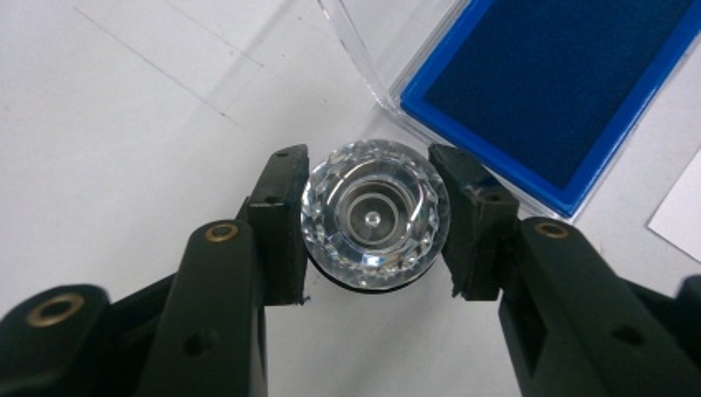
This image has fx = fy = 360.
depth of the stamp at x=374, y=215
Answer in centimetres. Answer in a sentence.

The stamp at x=374, y=215 is at a depth of 9.3 centimetres.

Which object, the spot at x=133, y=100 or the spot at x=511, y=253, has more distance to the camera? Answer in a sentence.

Between the spot at x=133, y=100 and the spot at x=511, y=253, the more distant from the lens is the spot at x=133, y=100.

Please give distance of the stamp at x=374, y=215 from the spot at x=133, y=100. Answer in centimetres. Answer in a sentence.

A straight line from the stamp at x=374, y=215 to the spot at x=133, y=100 would be 15.0 centimetres long.

